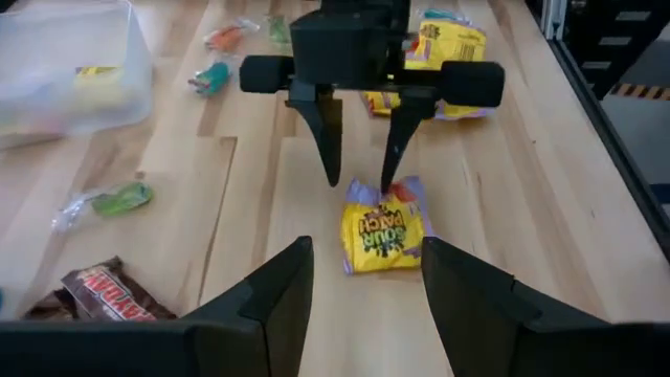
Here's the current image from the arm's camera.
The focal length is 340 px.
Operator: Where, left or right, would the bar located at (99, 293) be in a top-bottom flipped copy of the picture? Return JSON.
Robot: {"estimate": "left"}
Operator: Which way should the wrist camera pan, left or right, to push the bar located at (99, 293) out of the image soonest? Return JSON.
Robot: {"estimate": "right"}
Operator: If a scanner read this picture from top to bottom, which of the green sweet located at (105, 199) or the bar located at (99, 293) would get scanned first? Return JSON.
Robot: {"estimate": "the green sweet"}
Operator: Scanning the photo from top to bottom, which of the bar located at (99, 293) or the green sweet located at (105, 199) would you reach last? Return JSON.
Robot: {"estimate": "the bar"}
